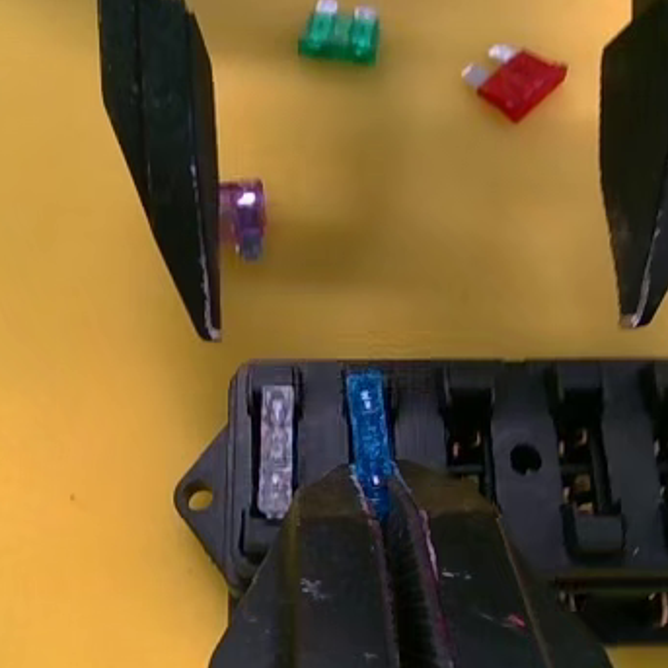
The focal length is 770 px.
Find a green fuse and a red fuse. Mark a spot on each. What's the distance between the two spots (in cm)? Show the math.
Green fuse: pixel (343, 32), depth ≈ 17.6 cm
Red fuse: pixel (519, 84), depth ≈ 17.1 cm
Offset in the image plane ≈ 4.2 cm
Depth offset = 17.6 - 17.1 = 0.5 cm
Total distance = √(offset in the image plane² + depth offset²) = √(4.2² + 0.5²) = 4.2 cm
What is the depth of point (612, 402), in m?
0.12
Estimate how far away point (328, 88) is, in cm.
17.4
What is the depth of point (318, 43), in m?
0.17
